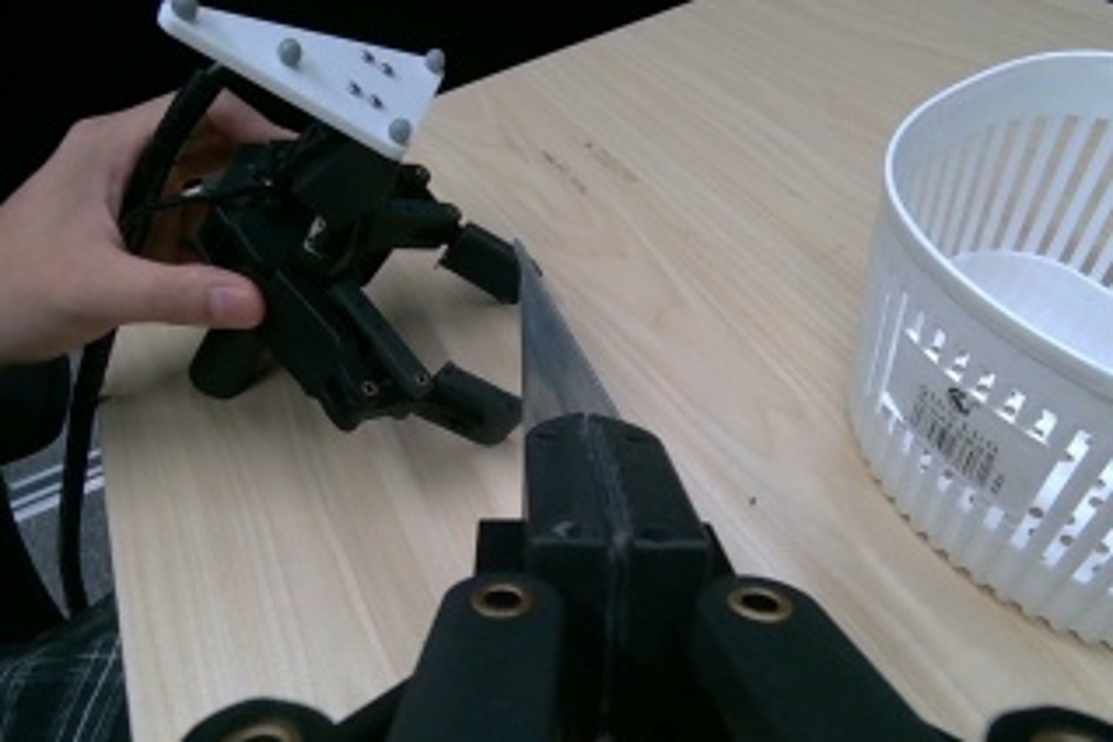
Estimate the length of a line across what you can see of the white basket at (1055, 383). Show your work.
Actual span ≈ 17.0 cm
Edges: (1051, 57), (1051, 624)
Span in the image = 624 − 57 = 567 px
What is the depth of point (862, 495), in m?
0.259
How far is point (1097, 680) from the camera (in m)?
0.210
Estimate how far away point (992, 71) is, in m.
0.229
